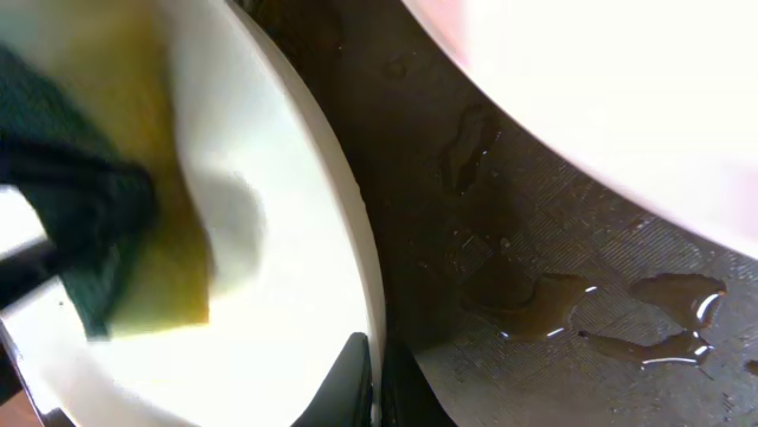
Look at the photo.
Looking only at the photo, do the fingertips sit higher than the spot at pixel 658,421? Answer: yes
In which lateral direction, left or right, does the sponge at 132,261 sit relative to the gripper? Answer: left
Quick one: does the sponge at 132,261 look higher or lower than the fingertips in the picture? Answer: higher
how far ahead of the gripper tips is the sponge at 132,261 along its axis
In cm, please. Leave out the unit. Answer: 2.7
